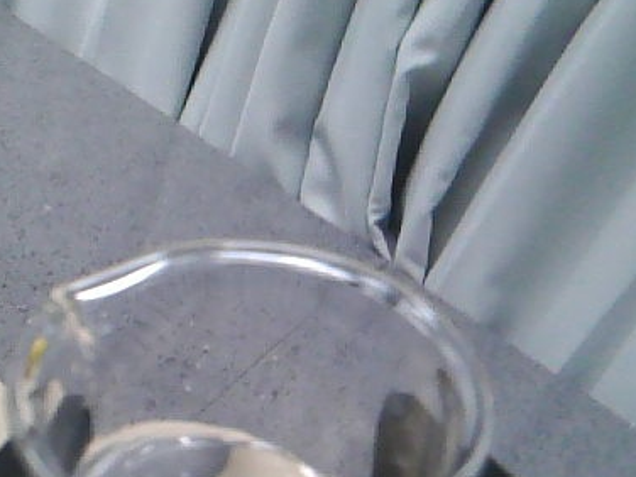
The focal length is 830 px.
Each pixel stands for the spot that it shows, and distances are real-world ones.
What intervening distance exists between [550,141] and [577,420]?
0.170 metres

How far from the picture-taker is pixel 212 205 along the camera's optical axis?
1.810 ft

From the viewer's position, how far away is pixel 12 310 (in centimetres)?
37.7

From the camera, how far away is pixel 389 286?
102 millimetres

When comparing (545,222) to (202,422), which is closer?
(202,422)

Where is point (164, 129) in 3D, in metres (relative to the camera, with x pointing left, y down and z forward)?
(0.117, -0.083, 0.622)

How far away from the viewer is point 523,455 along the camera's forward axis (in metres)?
0.464

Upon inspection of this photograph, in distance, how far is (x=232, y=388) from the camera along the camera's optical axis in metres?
0.121

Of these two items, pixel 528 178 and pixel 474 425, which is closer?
pixel 474 425

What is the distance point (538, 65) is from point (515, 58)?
0.017 meters

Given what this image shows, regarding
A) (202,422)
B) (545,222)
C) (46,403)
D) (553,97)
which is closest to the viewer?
(46,403)

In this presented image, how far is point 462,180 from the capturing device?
0.556m

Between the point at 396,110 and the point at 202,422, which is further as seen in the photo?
the point at 396,110

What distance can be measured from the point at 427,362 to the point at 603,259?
0.489 metres

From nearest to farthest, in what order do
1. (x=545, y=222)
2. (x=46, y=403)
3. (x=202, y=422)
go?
(x=46, y=403) < (x=202, y=422) < (x=545, y=222)

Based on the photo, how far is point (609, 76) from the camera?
50.1 centimetres

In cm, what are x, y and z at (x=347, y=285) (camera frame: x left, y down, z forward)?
(-0.3, 0.5, 9.8)

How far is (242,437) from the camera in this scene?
0.118 meters

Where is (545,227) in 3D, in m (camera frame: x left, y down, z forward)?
(-0.145, -0.007, 0.550)

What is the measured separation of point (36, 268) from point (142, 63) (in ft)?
0.918

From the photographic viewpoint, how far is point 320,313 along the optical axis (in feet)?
0.331

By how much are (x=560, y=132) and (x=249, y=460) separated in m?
0.440

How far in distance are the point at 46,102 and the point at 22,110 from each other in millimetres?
28
